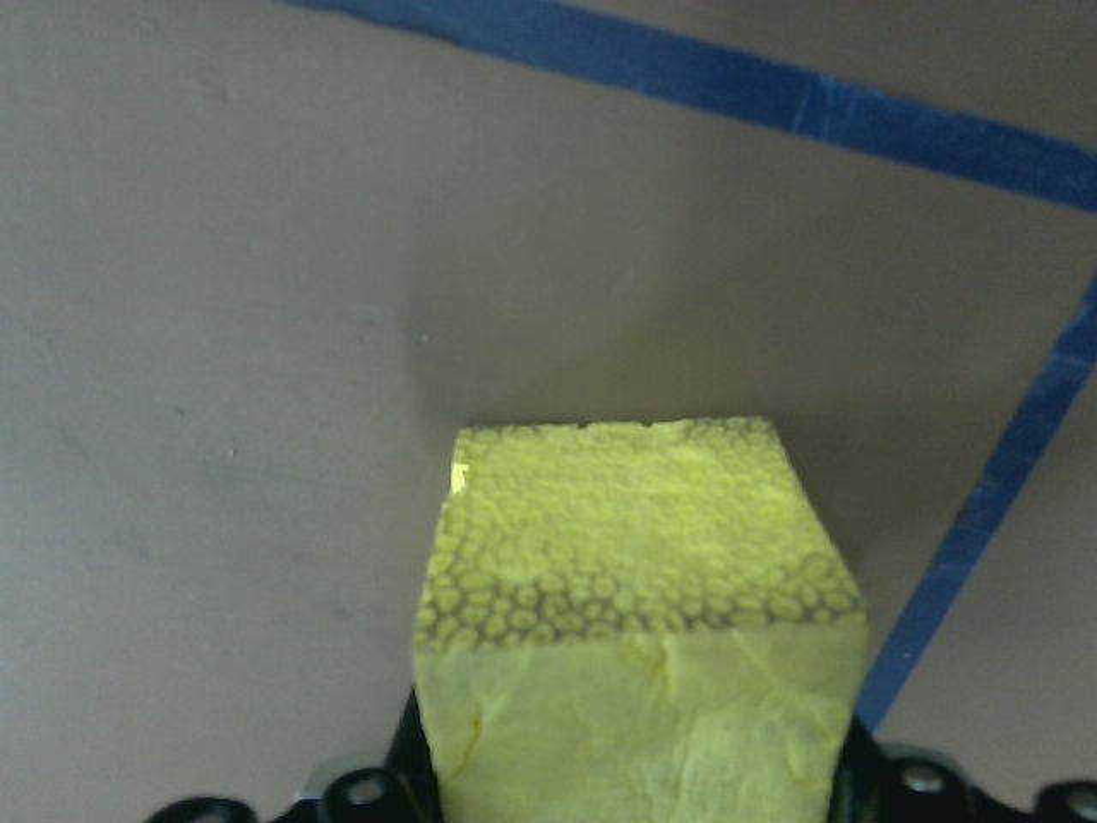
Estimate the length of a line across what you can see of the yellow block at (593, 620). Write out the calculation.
Physical size ≈ 6.1 cm
Edge pixels: (415, 620), (868, 620)
Apparent size = 868 - 415 = 453 px
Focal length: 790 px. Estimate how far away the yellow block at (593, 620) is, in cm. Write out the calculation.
Depth = focal length · physical size / apparent size = 790 · 6.1 / 453 = 10.6 cm
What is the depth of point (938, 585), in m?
0.173
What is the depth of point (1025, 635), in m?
0.180
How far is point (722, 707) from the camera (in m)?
0.110
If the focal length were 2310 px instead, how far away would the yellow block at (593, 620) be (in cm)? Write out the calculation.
Depth = focal length · physical size / apparent size = 2310 · 6.1 / 453 = 31.1 cm
